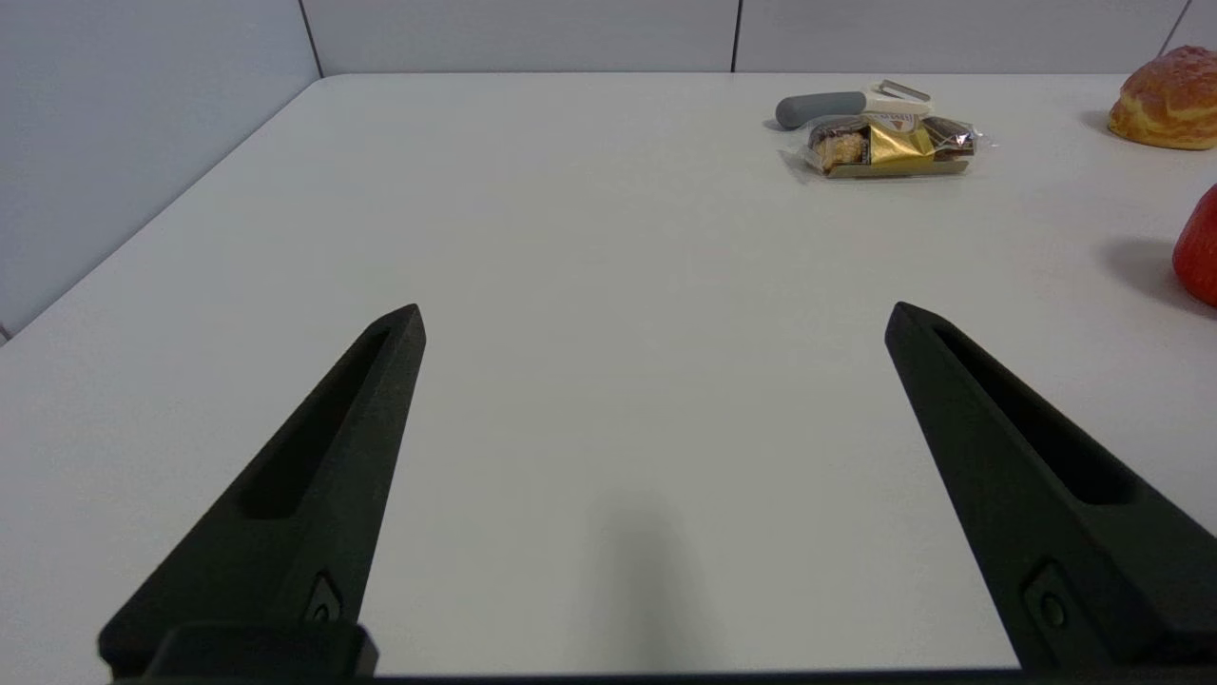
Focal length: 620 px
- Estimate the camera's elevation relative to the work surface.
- 0.185 meters
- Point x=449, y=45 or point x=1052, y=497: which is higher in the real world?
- point x=1052, y=497
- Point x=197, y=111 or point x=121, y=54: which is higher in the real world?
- point x=121, y=54
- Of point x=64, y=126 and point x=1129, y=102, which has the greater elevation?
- point x=64, y=126
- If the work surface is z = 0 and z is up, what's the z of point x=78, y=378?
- 0.000 meters
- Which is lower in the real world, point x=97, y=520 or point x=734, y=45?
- point x=97, y=520
